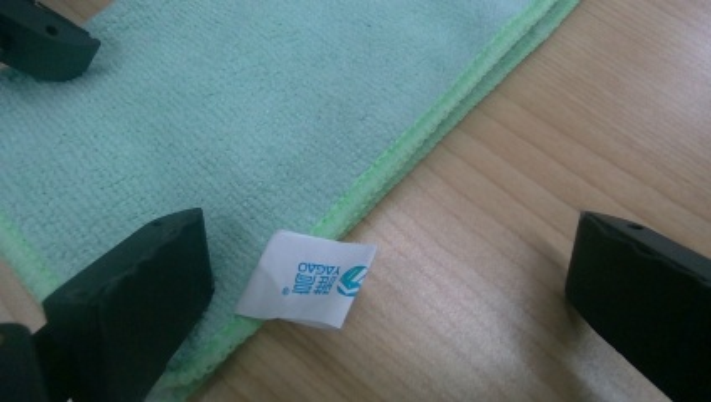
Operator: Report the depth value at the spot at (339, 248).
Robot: ~93 millimeters
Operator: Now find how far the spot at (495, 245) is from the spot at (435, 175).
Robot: ~27 millimeters
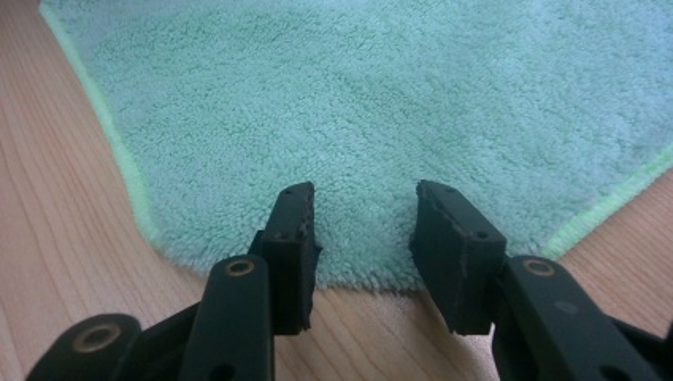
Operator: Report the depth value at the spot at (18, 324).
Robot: ~114 millimeters
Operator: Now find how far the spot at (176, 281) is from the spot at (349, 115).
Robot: ~81 millimeters
